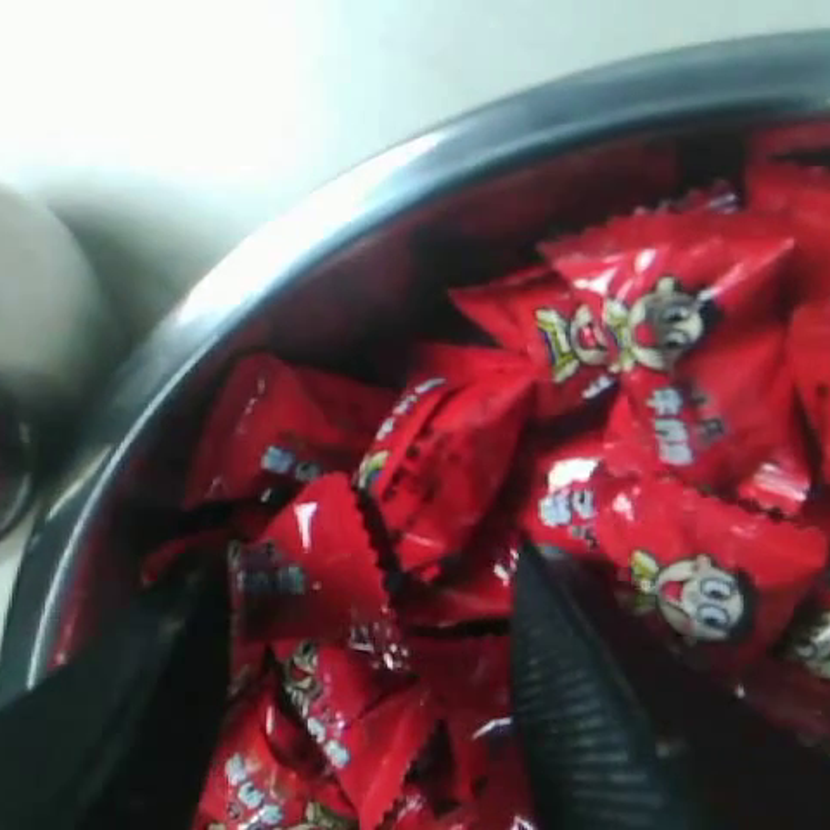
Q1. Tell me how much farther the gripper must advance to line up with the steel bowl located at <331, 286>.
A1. 0.011 meters

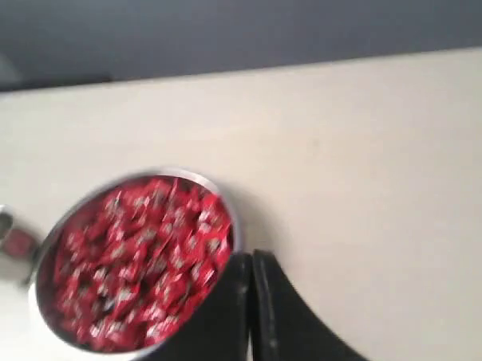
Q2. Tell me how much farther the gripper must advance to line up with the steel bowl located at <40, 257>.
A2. 0.280 meters

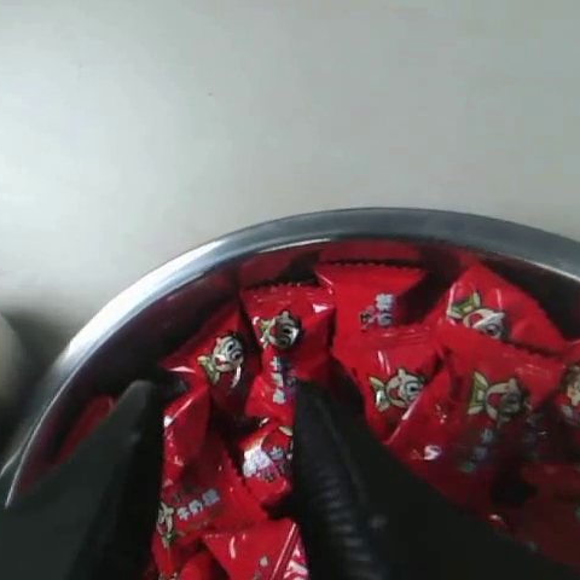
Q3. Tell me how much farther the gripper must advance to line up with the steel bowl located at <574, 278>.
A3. 0.021 meters

